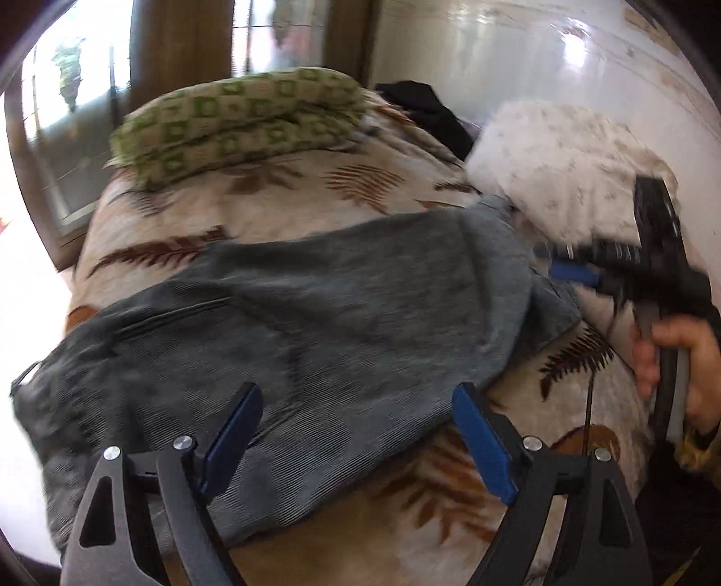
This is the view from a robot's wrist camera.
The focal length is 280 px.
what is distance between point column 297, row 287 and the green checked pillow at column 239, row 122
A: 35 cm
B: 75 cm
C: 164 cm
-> A
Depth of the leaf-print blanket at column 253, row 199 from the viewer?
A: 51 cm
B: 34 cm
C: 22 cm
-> B
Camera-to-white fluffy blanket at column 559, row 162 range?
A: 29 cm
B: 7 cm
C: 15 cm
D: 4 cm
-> A
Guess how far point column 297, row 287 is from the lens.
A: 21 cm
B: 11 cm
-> A
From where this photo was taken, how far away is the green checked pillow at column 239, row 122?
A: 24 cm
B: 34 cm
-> B
